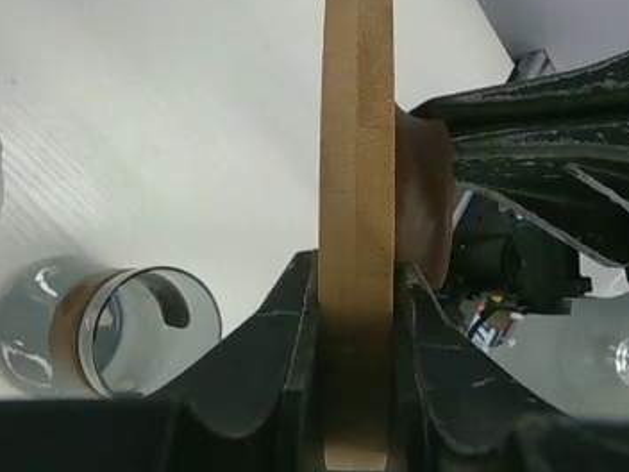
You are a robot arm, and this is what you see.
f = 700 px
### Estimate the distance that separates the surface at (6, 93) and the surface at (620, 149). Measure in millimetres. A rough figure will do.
389 mm

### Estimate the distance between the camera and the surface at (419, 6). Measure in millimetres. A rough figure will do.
698 mm

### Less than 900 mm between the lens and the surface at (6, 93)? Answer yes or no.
Yes

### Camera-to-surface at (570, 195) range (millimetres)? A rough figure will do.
187 mm

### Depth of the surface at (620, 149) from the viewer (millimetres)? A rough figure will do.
153 mm

